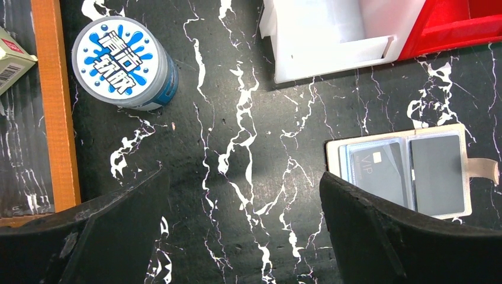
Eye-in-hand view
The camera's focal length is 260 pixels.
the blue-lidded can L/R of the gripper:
left
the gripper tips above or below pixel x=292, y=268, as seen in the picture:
above
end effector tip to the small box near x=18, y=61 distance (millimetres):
215
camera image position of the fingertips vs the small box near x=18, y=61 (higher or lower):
lower
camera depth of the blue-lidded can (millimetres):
186
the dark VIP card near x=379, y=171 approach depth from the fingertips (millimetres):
72
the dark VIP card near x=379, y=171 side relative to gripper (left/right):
right
